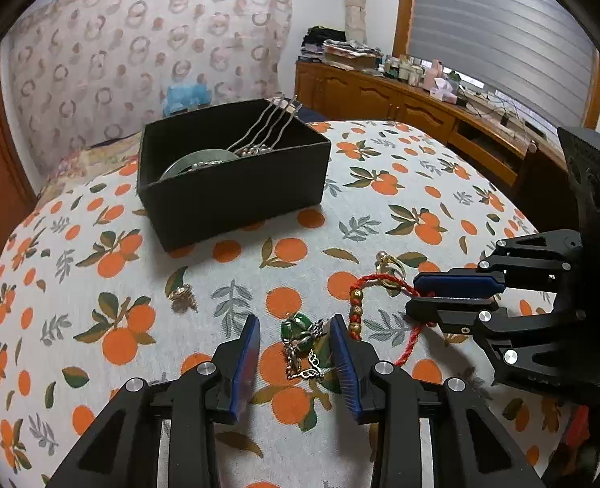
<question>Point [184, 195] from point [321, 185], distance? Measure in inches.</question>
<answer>4.0</answer>
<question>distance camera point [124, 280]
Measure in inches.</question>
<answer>5.4</answer>
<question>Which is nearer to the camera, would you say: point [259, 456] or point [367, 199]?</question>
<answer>point [259, 456]</answer>
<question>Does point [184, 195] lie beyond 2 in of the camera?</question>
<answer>yes</answer>
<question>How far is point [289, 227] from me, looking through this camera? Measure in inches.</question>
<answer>7.1</answer>
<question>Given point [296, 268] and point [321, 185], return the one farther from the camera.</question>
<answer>point [321, 185]</answer>
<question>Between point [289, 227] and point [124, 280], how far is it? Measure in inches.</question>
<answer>5.0</answer>
